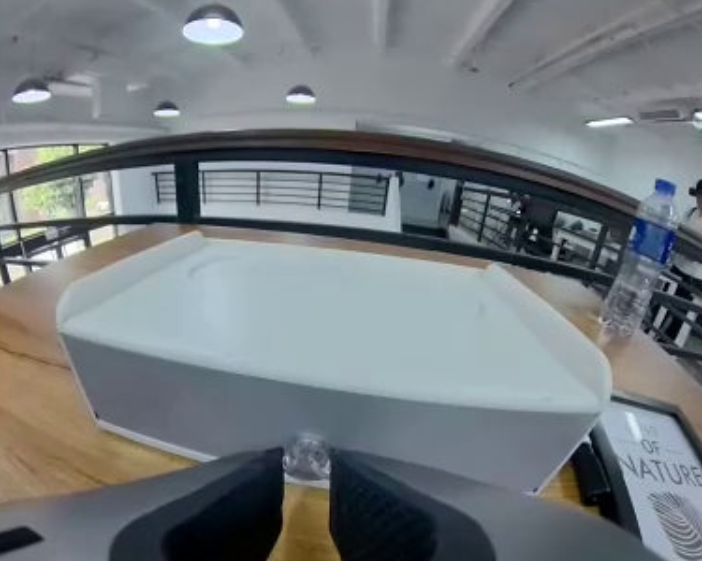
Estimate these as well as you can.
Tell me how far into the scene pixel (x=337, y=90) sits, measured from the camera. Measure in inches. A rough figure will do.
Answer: 218
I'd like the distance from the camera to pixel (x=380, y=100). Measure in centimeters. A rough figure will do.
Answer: 564
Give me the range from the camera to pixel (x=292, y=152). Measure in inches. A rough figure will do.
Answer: 26
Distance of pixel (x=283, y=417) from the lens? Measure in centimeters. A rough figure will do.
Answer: 10
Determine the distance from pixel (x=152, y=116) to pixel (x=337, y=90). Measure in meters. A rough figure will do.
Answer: 4.10
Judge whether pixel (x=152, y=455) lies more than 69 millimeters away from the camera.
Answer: Yes.
